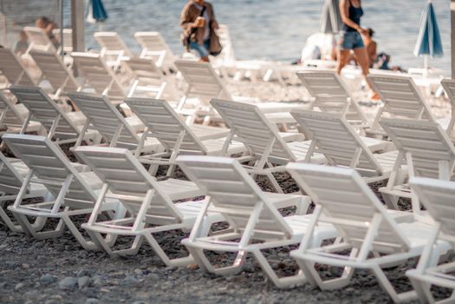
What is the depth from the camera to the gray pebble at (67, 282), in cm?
1082.0
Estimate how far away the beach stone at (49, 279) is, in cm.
1104.7
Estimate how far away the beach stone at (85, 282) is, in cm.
1082.0
